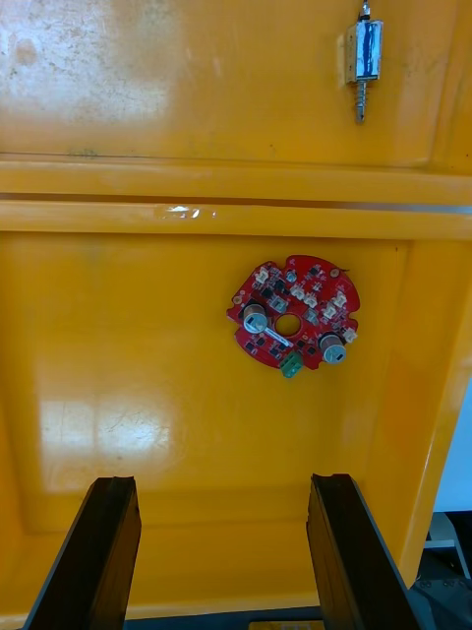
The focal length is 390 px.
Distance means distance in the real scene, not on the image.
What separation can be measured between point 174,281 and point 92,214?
8.9 cm

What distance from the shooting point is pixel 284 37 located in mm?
228

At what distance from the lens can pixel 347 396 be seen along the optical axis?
31.6 centimetres

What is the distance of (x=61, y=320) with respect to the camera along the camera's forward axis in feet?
0.900

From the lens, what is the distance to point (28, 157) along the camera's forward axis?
0.237 m

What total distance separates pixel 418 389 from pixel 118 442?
23.3cm

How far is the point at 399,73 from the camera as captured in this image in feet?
0.786

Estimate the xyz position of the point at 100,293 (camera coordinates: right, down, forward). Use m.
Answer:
(-0.088, -0.008, 0.270)

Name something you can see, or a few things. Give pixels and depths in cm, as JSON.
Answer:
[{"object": "yellow bin", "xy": [119, 324], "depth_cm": 27.9}]

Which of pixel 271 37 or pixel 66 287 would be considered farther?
pixel 66 287

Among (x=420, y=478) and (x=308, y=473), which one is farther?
(x=308, y=473)

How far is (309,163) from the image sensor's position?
0.830 ft

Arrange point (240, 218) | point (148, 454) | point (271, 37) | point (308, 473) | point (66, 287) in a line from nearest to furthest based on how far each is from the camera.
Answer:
point (240, 218) < point (271, 37) < point (66, 287) < point (148, 454) < point (308, 473)

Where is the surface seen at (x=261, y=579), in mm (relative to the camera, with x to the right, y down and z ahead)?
(28, 219, 306)

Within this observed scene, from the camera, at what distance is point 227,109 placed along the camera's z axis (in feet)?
0.784

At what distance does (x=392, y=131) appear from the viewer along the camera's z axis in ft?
0.821

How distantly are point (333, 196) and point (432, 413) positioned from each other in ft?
0.536

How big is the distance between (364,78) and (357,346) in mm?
184
